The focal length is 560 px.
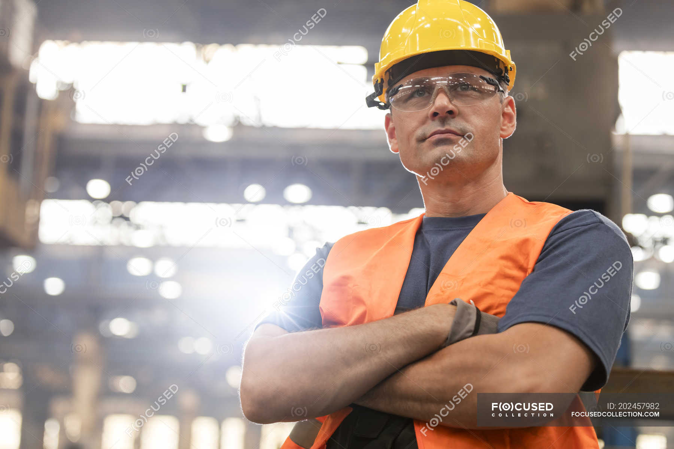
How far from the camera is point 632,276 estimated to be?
65.6 inches

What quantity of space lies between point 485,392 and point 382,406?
300 millimetres

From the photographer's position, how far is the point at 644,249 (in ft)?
28.9

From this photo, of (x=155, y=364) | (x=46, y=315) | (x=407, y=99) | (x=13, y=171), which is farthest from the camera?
(x=155, y=364)

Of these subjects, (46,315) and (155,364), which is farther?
(155,364)

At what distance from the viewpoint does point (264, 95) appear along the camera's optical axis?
1213 cm

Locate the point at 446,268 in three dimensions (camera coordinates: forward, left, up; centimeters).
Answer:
(176, -35, -14)

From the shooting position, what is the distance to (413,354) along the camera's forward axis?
1557 mm

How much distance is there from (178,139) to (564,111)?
9.90m

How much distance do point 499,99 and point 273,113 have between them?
34.6 ft

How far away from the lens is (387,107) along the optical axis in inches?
89.6

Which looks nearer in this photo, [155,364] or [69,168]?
[69,168]

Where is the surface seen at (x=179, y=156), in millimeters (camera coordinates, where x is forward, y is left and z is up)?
(12688, 3597, 1544)

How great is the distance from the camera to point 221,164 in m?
12.9

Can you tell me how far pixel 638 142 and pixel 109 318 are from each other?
17.5 meters

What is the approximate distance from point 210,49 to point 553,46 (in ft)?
32.0

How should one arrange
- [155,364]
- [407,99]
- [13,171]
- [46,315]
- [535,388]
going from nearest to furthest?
[535,388], [407,99], [13,171], [46,315], [155,364]

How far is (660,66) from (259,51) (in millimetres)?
8064

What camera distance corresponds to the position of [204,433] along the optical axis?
2664cm

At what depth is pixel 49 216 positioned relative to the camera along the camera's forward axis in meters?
16.1

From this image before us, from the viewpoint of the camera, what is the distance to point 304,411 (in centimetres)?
161

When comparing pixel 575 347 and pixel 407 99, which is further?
pixel 407 99

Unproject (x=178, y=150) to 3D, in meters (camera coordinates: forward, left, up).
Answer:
(12.56, 3.58, 1.66)
